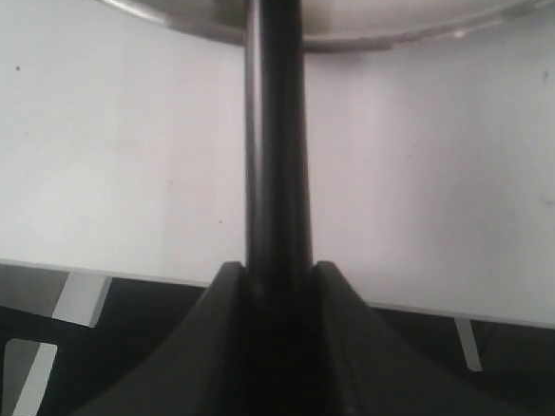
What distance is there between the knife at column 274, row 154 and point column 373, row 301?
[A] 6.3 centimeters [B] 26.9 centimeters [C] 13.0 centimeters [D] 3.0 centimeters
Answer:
[A]
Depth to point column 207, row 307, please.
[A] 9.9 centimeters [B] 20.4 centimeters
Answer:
[A]
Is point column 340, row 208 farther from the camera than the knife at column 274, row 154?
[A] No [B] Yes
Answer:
[B]
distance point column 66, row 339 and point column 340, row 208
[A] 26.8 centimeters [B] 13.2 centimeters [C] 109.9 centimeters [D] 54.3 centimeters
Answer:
[A]
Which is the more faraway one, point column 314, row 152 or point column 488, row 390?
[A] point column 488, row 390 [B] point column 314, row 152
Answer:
[A]
